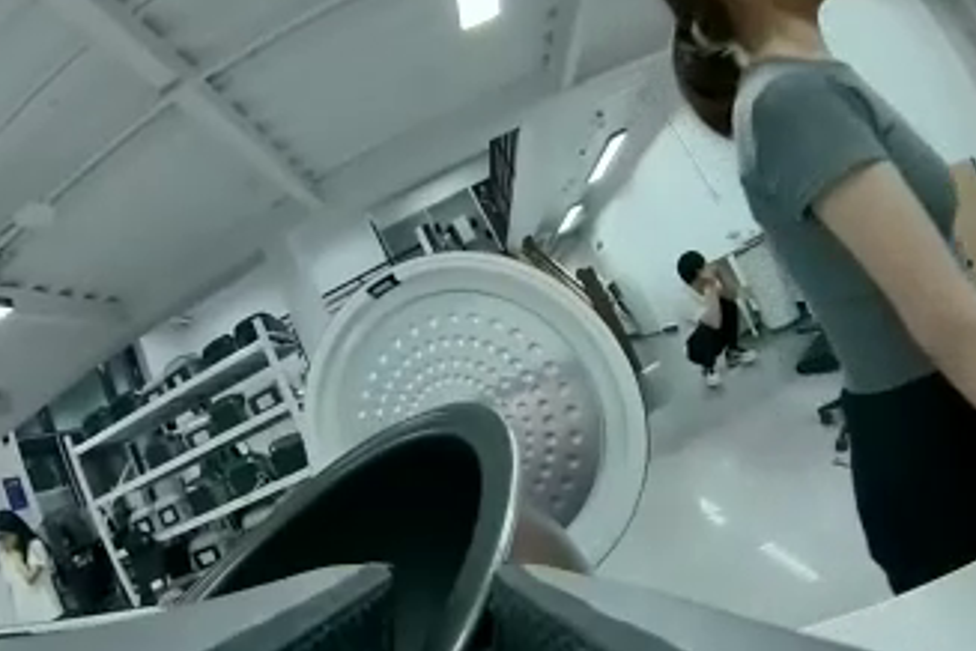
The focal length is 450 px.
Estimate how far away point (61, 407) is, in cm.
385.7
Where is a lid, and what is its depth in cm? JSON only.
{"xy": [502, 368], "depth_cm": 32.1}
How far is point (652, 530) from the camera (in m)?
2.032
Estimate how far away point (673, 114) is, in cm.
359.3
